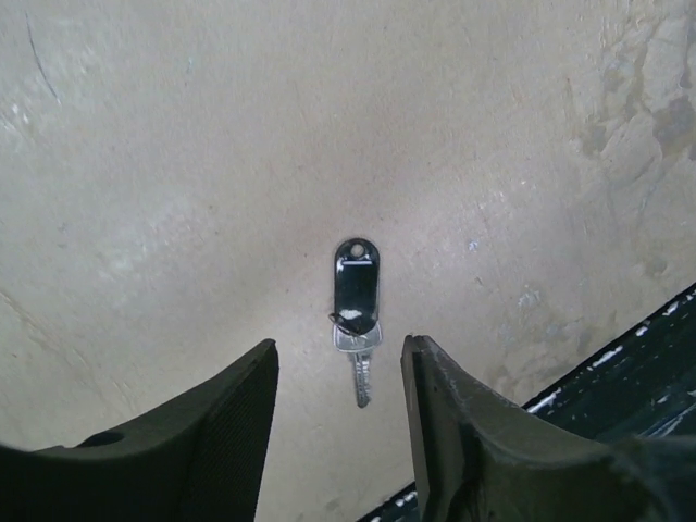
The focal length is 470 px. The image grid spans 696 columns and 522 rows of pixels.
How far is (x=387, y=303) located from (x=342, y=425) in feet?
0.23

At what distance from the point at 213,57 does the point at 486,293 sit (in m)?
0.17

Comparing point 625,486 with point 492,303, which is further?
point 492,303

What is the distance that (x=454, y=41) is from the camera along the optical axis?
21.0cm

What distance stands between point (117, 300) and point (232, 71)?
4.58 inches

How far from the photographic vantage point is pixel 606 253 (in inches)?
9.52

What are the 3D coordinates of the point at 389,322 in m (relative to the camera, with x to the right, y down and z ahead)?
(0.022, 0.031, 0.238)

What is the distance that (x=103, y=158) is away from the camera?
0.21 meters

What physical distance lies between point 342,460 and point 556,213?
17.4 cm

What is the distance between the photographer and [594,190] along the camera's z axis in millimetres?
233

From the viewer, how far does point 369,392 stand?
0.805 ft

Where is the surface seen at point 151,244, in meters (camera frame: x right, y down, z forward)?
(-0.089, -0.008, 0.217)

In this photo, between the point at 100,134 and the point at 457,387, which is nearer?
the point at 457,387

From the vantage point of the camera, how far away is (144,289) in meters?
0.22

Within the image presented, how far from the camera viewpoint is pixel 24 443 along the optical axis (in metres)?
0.23

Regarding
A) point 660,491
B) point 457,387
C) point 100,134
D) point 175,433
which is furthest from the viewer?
point 100,134

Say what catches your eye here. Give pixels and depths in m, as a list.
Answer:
- worn tan table [122, 163]: 0.208 m

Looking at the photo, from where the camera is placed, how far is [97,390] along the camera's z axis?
23.0cm
